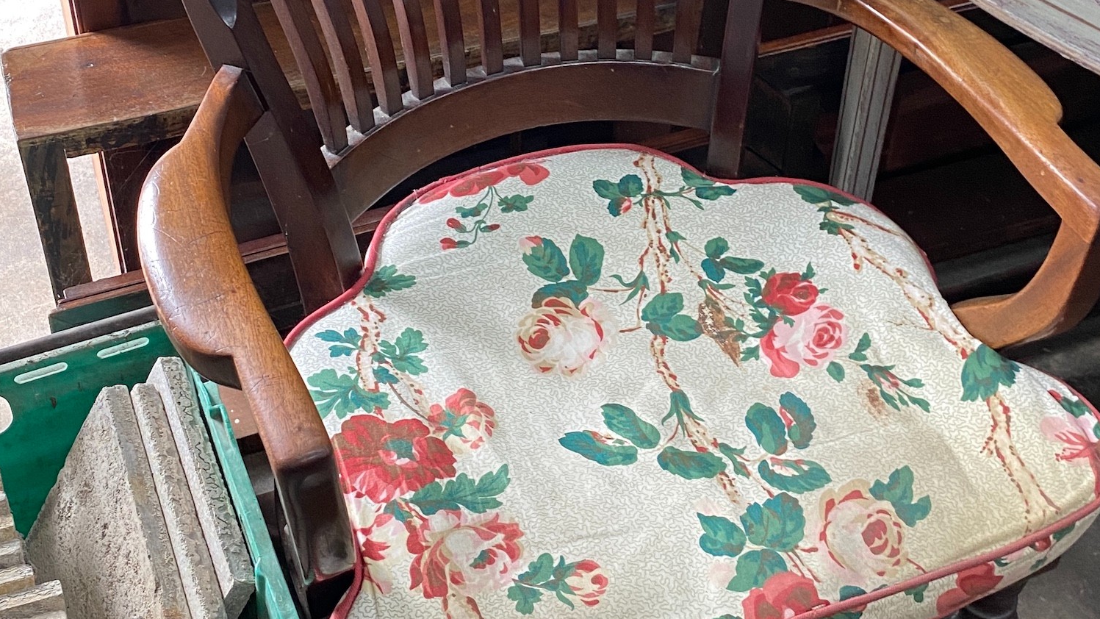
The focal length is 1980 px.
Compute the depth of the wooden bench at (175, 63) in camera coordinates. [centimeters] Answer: About 164 centimeters
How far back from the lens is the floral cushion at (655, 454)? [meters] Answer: About 1.31 meters
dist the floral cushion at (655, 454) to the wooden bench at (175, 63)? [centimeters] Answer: About 57 centimeters
